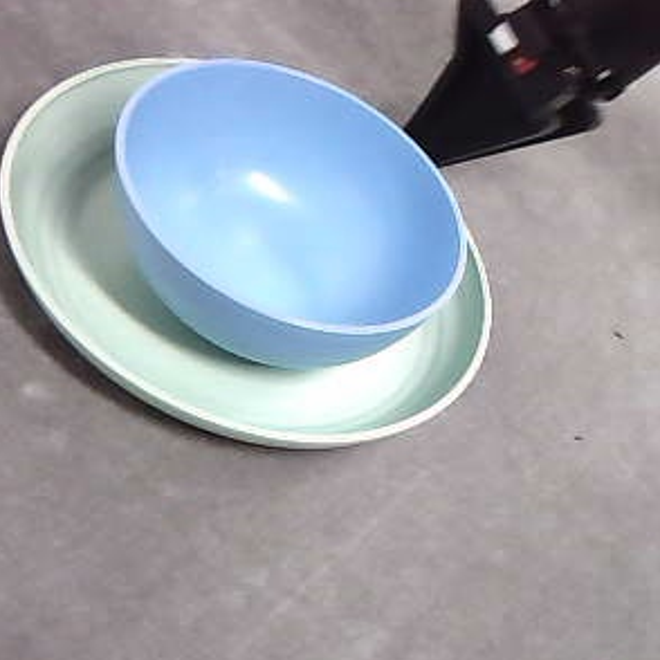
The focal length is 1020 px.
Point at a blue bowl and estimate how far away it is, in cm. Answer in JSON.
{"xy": [295, 230], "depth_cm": 44.8}
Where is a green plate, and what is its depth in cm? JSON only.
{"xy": [57, 173], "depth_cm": 39.9}
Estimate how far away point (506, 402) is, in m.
0.46
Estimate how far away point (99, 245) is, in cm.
40.3
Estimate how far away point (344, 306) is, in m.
0.43
